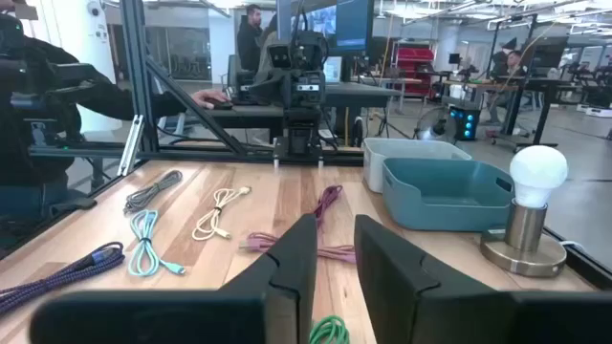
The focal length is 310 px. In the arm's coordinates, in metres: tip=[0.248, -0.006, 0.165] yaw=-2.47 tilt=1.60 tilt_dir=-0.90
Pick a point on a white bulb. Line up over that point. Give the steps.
White bulb: at (538, 165)
Spot straight below the gripper: below the picture
Error right in the picture: about 0.268 m
Error up in the picture: about 0.254 m
Picture right, in the arm's axes = (cos(yaw), sin(yaw)) = (cos(-2.47), sin(-2.47)) = (-0.783, -0.622)
Picture up, in the arm's axes = (-sin(yaw), cos(yaw)) = (0.622, -0.783)
Move = error right * picture right + error up * picture up = 0.268 * (-0.783, -0.622) + 0.254 * (0.622, -0.783) = (-0.052, -0.366) m
Target = tip + move = (0.248, -0.006) + (-0.052, -0.366) = (0.196, -0.372) m
Length of the move = sqrt((-0.052)^2 + (-0.366)^2) = 0.370 m
Lined up before the move (within 0.02 m)? 0.370 >= 0.02, so no
